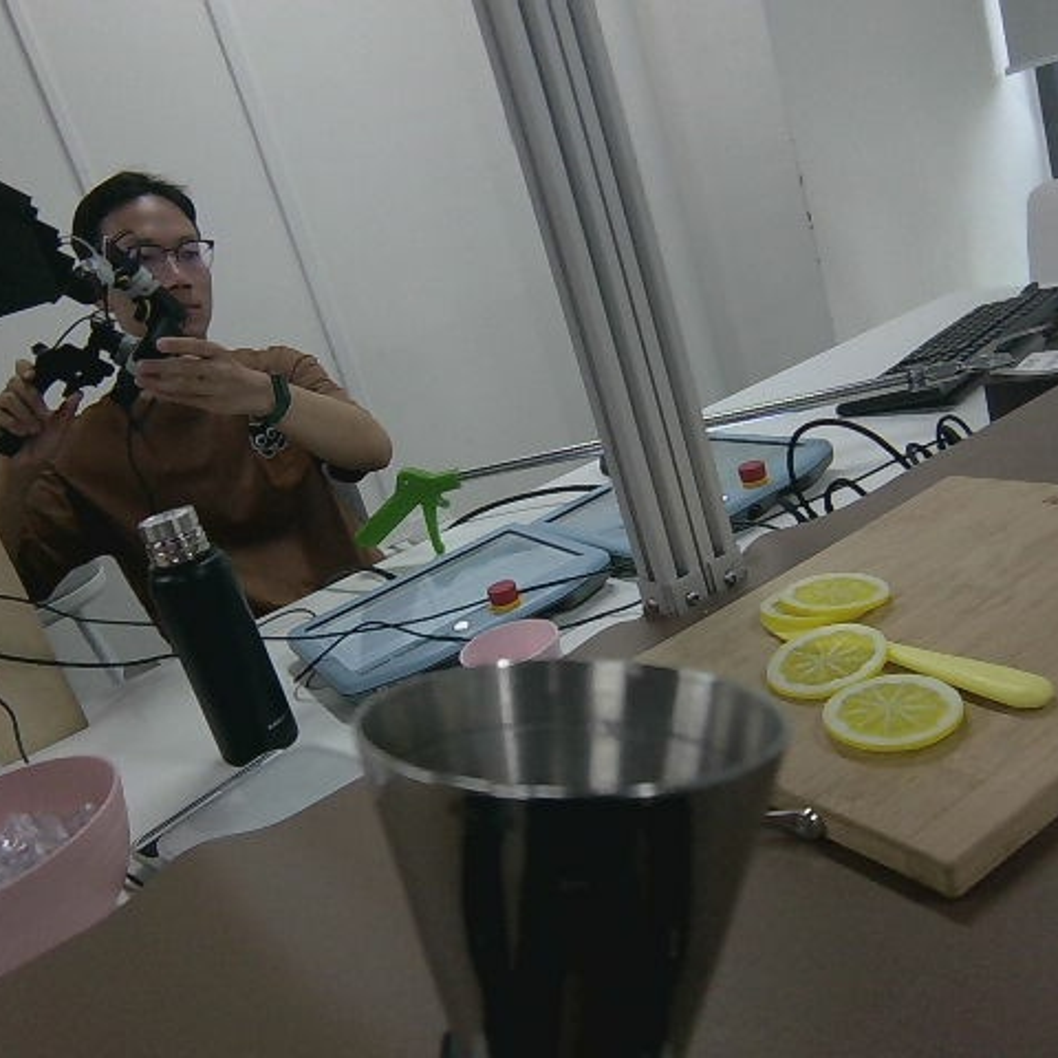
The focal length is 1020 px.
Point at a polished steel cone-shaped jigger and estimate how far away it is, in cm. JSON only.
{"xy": [574, 805], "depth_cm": 14.6}
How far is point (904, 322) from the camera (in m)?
1.705
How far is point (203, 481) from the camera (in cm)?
154.0
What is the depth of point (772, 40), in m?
2.288
